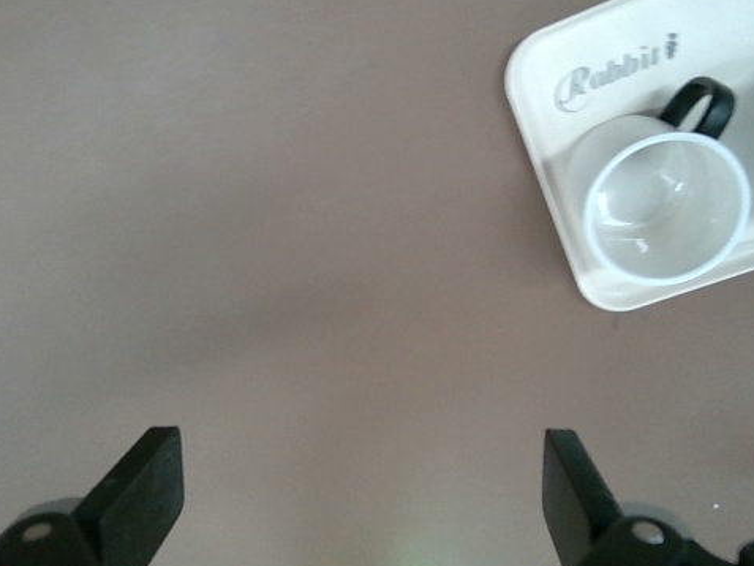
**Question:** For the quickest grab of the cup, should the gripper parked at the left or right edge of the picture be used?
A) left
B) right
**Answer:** B)

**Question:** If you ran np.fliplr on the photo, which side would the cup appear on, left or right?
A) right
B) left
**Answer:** B)

